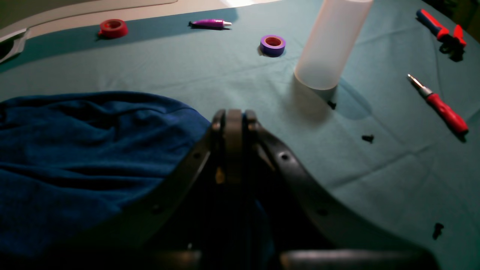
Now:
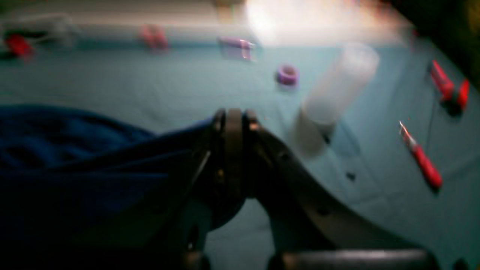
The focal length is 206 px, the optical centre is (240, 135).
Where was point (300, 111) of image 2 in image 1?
[295, 81]
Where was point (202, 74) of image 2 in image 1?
[175, 57]
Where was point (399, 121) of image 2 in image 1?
[407, 74]
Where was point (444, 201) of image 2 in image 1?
[477, 147]
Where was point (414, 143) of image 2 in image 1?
[429, 93]
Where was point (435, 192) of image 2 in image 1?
[463, 140]
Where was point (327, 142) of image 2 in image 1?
[333, 107]
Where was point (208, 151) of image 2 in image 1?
on the gripper
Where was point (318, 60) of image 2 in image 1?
[302, 26]
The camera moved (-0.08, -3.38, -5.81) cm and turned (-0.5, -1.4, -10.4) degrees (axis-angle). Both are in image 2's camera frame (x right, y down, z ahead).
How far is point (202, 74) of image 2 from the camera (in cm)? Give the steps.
In image 1: (175, 57)
Lens distortion: small
Without the rotation = (175, 57) rotated by (0.5, 1.4, 10.4) degrees = (195, 45)
Shift in y = 45 - 74 = -29 px
Pixels from centre = 45 - 135 = -90 px
Depth = (focal length · move down - pixels from centre · move ahead) / shift = (206 · (-3.38) - (-90) · (-5.81)) / (-29) = (-696.28 - 522.9) / (-29) = -1219.18 / (-29) = 42.0 cm
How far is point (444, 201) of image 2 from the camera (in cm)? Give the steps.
In image 1: (477, 147)
Lens distortion: too large to triangulate
Estimated depth ≈ 35.1 cm
